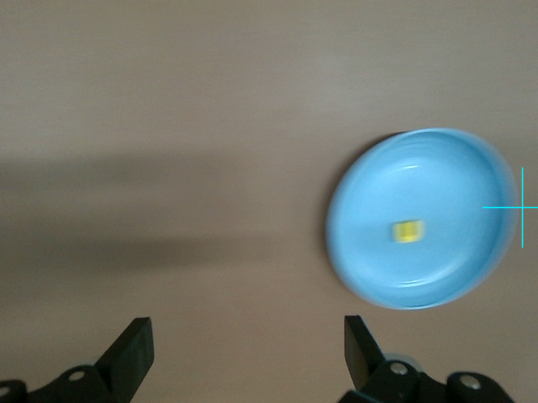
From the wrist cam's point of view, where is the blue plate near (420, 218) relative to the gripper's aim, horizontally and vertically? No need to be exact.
7 inches to the right, 1 inch up.
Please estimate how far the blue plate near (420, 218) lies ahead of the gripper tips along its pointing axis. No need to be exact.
8 inches.
